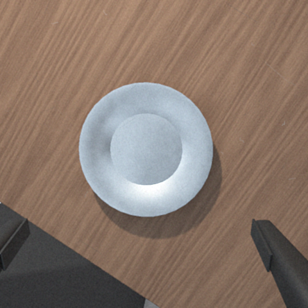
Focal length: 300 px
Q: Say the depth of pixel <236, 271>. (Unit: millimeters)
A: 344 millimetres
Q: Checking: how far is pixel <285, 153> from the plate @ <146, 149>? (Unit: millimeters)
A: 151 millimetres
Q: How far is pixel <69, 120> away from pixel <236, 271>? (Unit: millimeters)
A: 257 millimetres
